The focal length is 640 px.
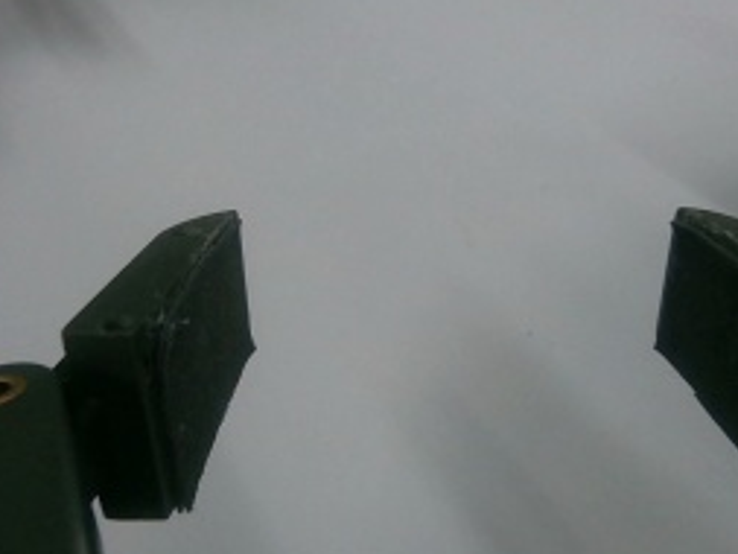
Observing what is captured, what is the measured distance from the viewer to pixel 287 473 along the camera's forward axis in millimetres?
174

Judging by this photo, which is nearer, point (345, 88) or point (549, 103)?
point (549, 103)

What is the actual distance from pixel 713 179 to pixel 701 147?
1.6 cm

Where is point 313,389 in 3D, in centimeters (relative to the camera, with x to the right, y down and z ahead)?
(-1.6, 3.3, 18.8)

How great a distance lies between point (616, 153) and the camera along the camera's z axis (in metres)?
0.221

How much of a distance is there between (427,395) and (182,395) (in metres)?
0.109

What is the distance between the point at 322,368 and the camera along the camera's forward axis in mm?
192

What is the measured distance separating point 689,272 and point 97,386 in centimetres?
8.2

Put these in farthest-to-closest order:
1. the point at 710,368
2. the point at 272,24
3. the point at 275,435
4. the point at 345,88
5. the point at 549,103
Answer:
1. the point at 272,24
2. the point at 345,88
3. the point at 549,103
4. the point at 275,435
5. the point at 710,368

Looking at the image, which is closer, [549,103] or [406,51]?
[549,103]

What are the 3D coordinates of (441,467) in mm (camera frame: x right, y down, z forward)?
(19, 50, 165)

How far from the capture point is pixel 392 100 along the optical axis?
10.45 inches

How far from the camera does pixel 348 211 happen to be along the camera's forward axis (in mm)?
230

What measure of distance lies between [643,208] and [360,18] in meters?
0.176

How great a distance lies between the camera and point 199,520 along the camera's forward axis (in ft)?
0.562

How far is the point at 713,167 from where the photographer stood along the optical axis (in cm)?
20.7

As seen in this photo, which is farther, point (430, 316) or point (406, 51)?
point (406, 51)

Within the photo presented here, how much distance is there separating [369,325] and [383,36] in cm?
16.1

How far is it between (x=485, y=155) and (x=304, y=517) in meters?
0.140

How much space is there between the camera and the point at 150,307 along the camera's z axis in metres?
0.076

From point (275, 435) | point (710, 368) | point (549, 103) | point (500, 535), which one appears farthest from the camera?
point (549, 103)

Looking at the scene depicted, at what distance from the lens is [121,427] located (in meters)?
0.074

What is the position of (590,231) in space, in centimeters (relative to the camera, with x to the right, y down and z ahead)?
(7.2, -1.5, 20.1)
